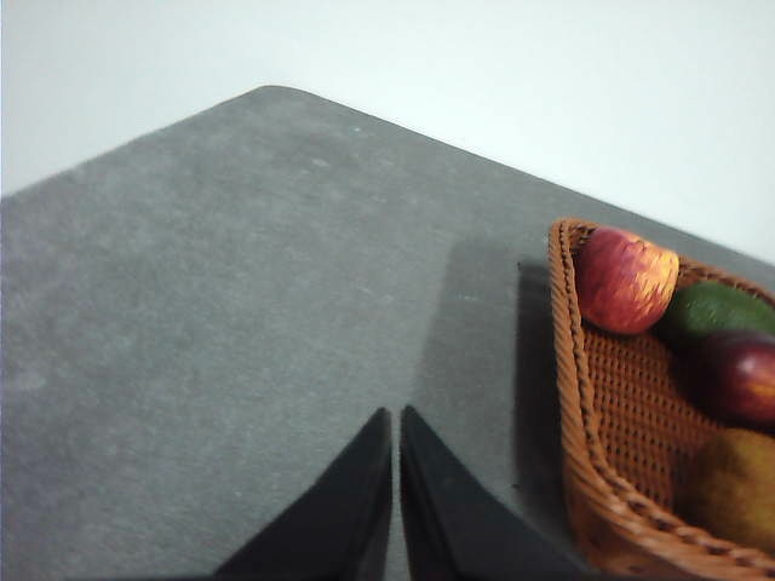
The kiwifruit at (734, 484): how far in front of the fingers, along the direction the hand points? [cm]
10.0
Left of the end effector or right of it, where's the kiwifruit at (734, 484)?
right
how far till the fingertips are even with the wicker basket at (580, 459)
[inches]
2.9
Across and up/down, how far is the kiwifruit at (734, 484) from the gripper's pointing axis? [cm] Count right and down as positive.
(+15.3, +10.0)
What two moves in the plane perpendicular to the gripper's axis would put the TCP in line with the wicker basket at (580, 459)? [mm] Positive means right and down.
(+71, +66)
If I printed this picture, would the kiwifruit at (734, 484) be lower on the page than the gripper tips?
yes
